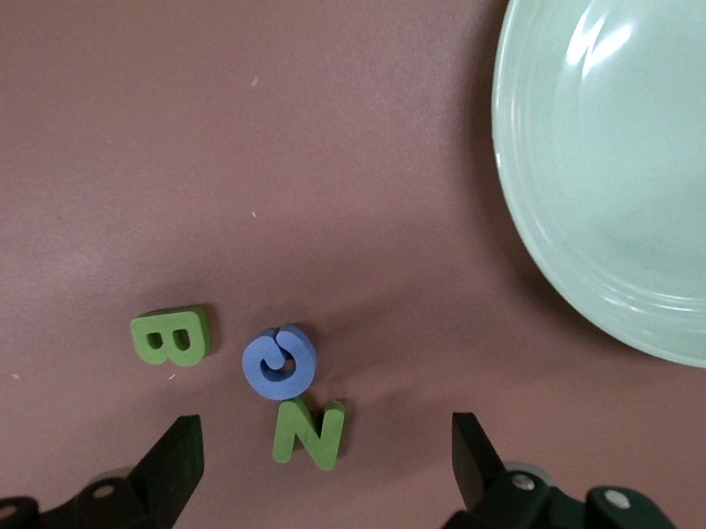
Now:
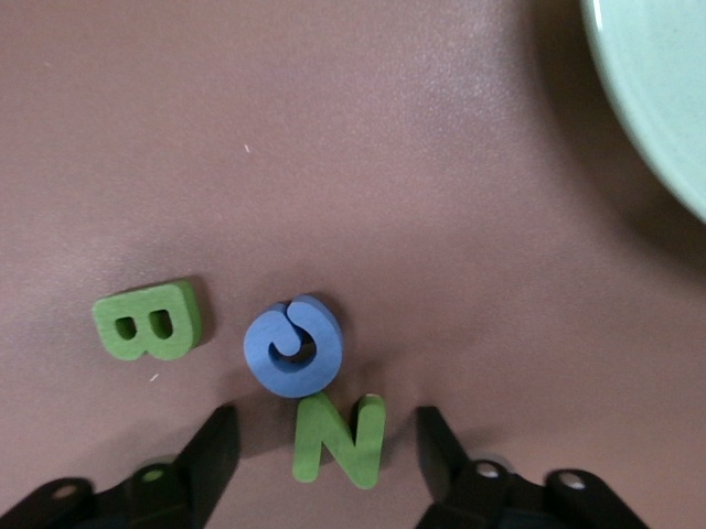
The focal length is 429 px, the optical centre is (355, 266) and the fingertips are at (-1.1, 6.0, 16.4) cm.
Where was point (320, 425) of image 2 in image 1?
[295, 422]
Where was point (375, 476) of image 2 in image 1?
[334, 461]
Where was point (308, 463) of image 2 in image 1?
[284, 448]
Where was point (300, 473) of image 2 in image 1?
[278, 455]
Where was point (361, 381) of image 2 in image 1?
[328, 390]
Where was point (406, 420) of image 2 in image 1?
[361, 421]
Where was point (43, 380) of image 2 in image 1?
[87, 373]
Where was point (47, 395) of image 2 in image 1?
[88, 384]
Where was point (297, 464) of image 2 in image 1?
[276, 449]
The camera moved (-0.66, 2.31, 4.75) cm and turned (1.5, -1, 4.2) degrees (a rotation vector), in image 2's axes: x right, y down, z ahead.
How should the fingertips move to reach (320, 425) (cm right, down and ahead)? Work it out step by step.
Same point in image 1: (295, 422)
Lens distortion: small
With the camera's turn undone = (295, 422) rotated by (-1.5, 1, -4.2) degrees = (314, 438)
Parallax in y = 438 - 425 = 13 px
Pixels from centre = 438 - 266 = 172 px
Depth = (focal length · move down - pixels from centre · move ahead) / parallax = (429 · 2.31 - 172 · 4.75) / 13 = (990.99 - 817) / 13 = 173.99 / 13 = 13.4 cm
Right of the camera = (x - centre x) · depth / focal length = (320 - 355) · 13.4 / 429 = -1.1 cm
Down from the camera = (y - centre y) · depth / focal length = (425 - 266) · 13.4 / 429 = 5.0 cm
From the fingertips = (right, down, depth) - fingertips = (-1.1, 5.0, 13.4) - (-1.1, 6.0, 16.4) = (0.0, -1.0, -3.0) cm
If I closed now, would that point be between the fingertips? maybe
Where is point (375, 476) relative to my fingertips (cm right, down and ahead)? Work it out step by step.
Same point in image 1: (334, 461)
Lens distortion: small
With the camera's turn undone = (334, 461) rotated by (-1.5, 1, -4.2) degrees = (356, 475)
Parallax in x = 356 - 375 = -19 px
Pixels from centre = 356 - 355 = 1 px
Depth = (focal length · move right - pixels from centre · move ahead) / parallax = (429 · (-0.66) - 1 · 4.75) / (-19) = (-283.14 - 4.75) / (-19) = -287.89 / (-19) = 15.2 cm
Right of the camera = (x - centre x) · depth / focal length = (375 - 355) · 15.2 / 429 = 0.7 cm
Down from the camera = (y - centre y) · depth / focal length = (476 - 266) · 15.2 / 429 = 7.4 cm
From the fingertips = (right, down, depth) - fingertips = (0.7, 7.4, 15.2) - (-1.1, 6.0, 16.4) = (1.8, 1.4, -1.2) cm
If I closed now, would that point be between the fingertips? maybe
